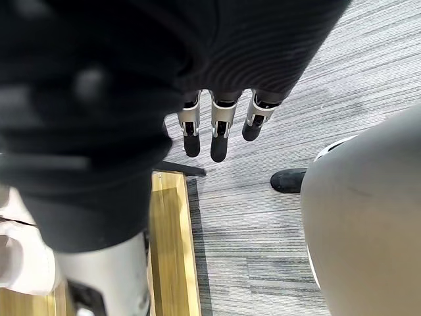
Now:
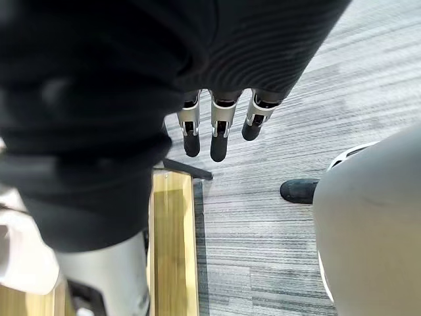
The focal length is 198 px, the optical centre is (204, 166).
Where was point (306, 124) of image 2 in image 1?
[291, 114]
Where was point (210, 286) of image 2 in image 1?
[210, 277]
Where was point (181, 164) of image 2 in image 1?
[174, 164]
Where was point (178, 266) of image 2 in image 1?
[177, 260]
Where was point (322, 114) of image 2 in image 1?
[307, 104]
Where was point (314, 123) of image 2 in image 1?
[299, 113]
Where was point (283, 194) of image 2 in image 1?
[273, 185]
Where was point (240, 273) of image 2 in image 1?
[237, 264]
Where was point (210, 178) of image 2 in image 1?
[204, 175]
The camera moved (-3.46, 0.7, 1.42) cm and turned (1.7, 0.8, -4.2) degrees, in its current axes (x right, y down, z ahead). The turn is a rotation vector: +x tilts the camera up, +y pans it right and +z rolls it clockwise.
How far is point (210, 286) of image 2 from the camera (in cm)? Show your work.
Match in image 1: (210, 277)
Lens distortion: small
Corrected for the turn = (210, 277) rotated by (-1.7, -0.8, 4.2) degrees = (199, 285)
Disparity in x = 199 − 210 = -11 px
Pixels from centre = 199 − 204 = -5 px
Depth = (focal length × move right − pixels from centre × move ahead) ÷ disparity = (198 × (-3.46) − (-5) × 1.42) ÷ (-11) = (-685.08 − (-7.1)) ÷ (-11) = -677.98 ÷ (-11) = 61.6 cm
